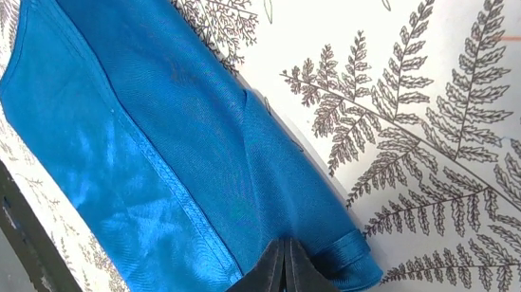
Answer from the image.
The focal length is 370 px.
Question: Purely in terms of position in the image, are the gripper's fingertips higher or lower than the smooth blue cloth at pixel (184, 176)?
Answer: Lower

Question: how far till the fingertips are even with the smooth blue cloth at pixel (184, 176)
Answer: 4.4cm

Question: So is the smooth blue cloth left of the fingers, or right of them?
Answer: Left

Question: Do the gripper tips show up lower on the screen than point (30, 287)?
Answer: No

